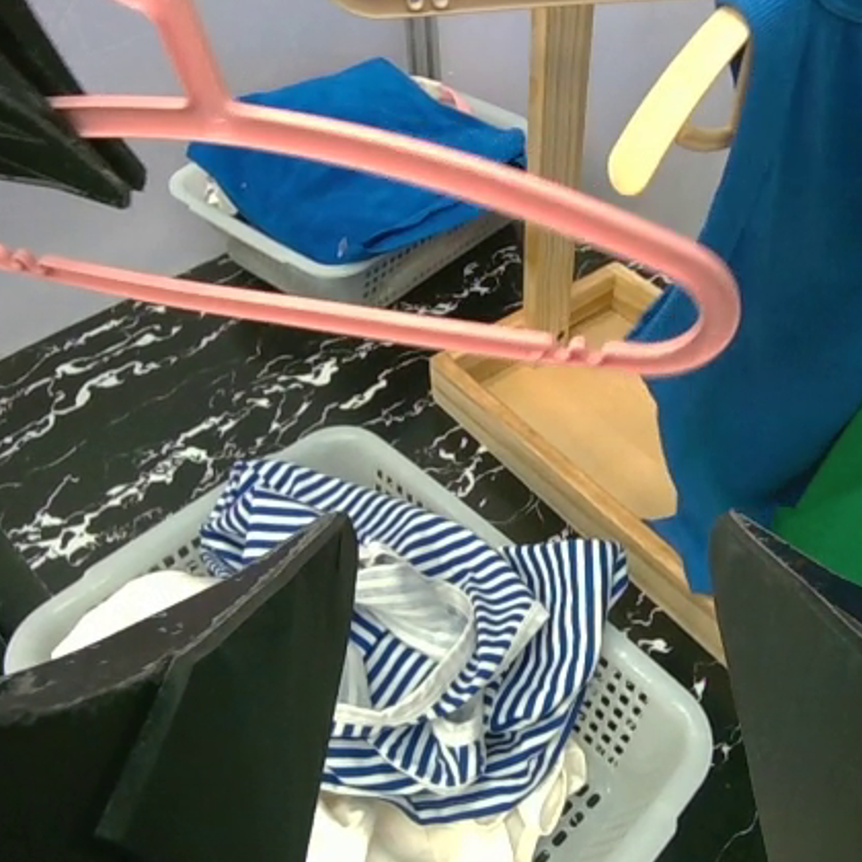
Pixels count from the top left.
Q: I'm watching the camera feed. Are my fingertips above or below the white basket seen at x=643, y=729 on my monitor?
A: above
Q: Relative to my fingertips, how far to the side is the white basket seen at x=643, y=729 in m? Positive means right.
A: +0.066
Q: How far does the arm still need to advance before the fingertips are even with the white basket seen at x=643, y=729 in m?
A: 0.086
